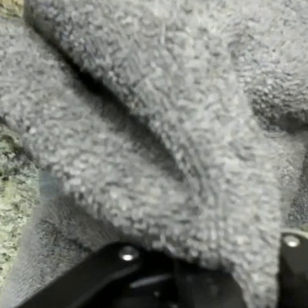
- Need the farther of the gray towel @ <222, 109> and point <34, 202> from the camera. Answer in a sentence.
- Checking the gray towel @ <222, 109> against point <34, 202>, the farther from the camera turns out to be point <34, 202>.
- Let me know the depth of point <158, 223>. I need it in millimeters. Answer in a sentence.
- Point <158, 223> is at a depth of 118 millimeters.
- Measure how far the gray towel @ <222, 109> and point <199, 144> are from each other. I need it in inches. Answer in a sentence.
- The direct distance between the gray towel @ <222, 109> and point <199, 144> works out to 0.5 inches.
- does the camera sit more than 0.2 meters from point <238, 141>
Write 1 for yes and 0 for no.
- 0
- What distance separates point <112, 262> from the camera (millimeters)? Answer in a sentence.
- Point <112, 262> lies at roughly 114 millimeters from the camera.
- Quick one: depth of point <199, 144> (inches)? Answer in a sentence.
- The z-distance from the camera to point <199, 144> is 4.7 inches.
